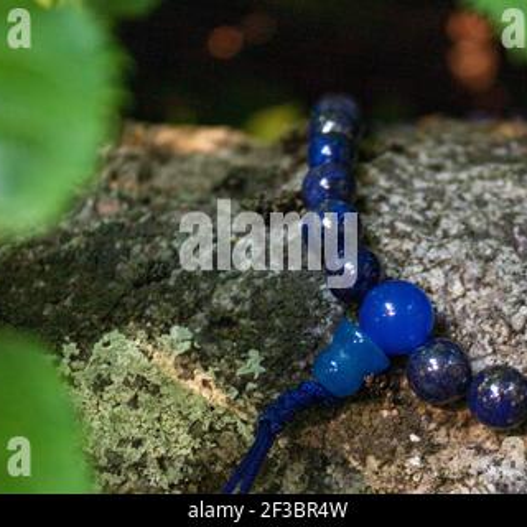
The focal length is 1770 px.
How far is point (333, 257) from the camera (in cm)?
25.1
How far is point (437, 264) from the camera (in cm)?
25.5
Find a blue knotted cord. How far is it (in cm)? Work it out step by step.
Pixel: (274, 429)
Opposite edges: (224, 493), (313, 381)
Size in the image = sqrt((313 - 224)^2 + (493 - 381)^2) = 143 px
Real size ≈ 1.9 cm
Depth = focal length * real size / size in the image = 1770 * 1.9 / 143 = 23.5 cm
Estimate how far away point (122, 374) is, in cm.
24.4
